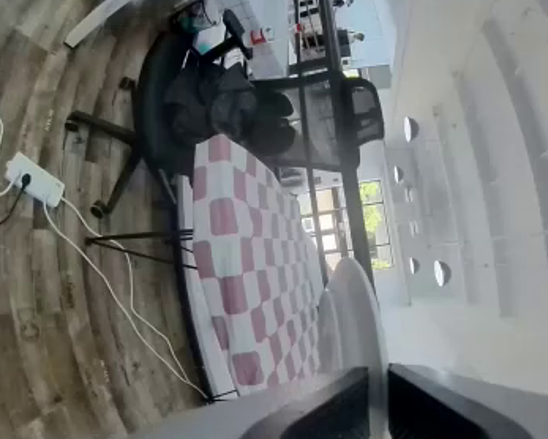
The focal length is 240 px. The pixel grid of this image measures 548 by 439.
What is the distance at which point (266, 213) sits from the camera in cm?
78.2

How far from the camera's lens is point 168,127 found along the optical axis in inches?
29.35

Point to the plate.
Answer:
[351, 319]

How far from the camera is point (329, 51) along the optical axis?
1.250 m

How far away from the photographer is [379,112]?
1.007m

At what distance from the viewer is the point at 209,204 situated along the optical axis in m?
0.597

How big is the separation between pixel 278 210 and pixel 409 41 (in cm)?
468.8

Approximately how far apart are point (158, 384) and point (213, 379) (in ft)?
1.101

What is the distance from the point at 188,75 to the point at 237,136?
288 millimetres

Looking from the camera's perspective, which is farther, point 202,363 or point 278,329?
point 202,363

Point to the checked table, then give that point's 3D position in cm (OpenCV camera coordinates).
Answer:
[247, 266], at (-6.8, 11.3, 60.6)

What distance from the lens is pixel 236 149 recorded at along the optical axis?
668mm

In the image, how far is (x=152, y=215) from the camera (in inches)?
51.67

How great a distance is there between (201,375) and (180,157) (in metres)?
1.144

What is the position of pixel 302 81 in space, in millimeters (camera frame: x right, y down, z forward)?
(98, -664, 1107)

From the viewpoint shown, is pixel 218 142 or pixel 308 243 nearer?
pixel 218 142

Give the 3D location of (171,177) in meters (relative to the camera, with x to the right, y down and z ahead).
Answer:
(-0.529, -0.216, 1.291)

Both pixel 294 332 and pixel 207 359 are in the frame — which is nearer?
pixel 294 332

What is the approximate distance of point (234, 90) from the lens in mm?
878
